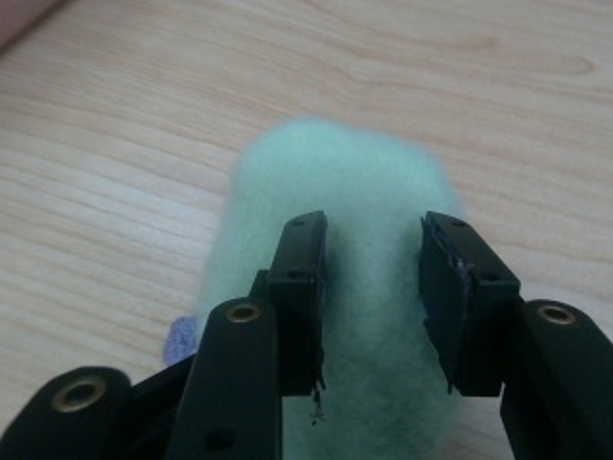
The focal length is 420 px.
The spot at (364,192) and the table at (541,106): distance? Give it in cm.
~10.8 cm.

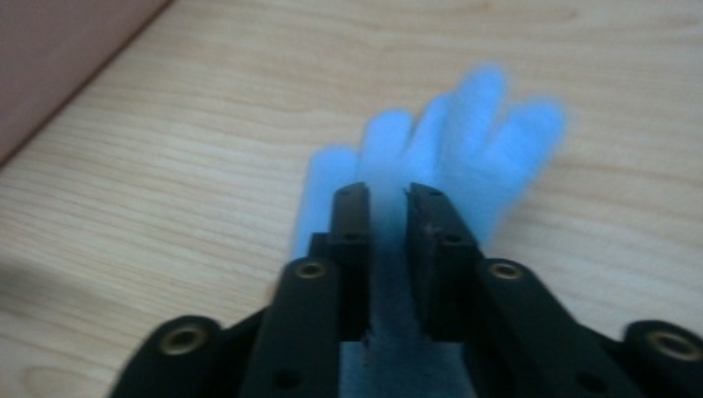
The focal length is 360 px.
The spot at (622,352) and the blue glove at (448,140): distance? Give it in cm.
~8.4 cm.

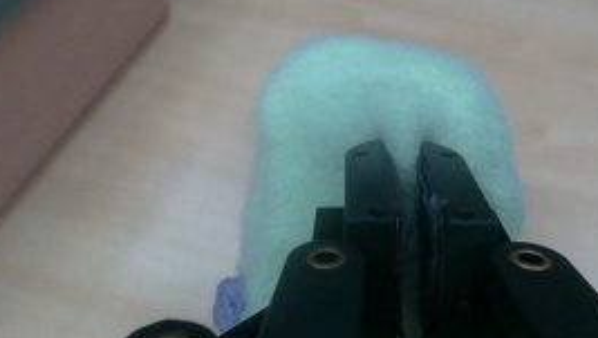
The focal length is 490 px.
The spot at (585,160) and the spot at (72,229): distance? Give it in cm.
~24.6 cm.

